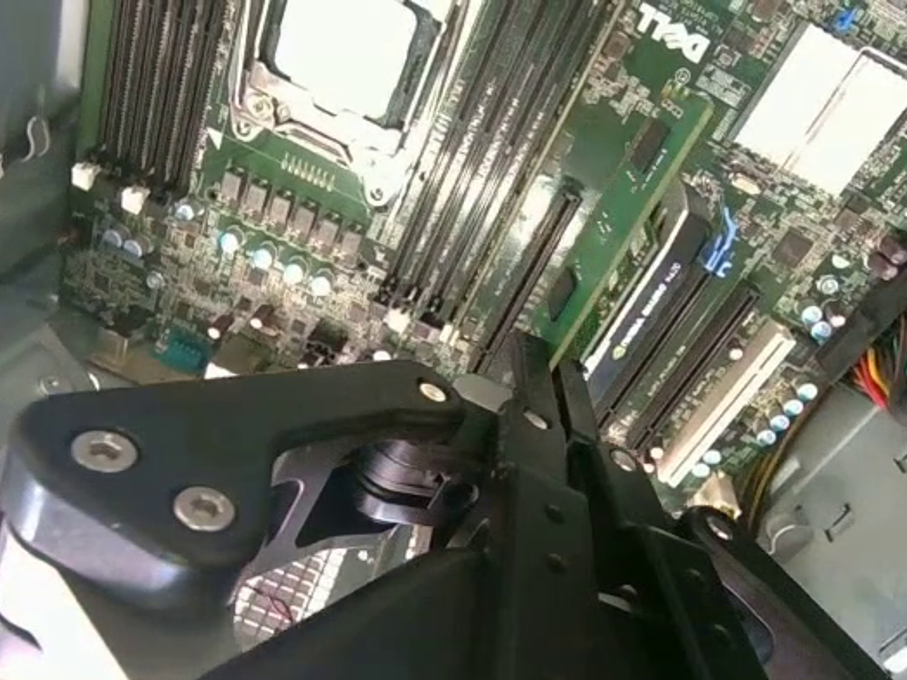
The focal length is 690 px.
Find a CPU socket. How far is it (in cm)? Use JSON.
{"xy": [343, 76], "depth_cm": 24.3}
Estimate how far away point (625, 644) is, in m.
0.09
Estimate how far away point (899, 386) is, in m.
0.24
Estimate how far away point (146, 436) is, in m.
0.08
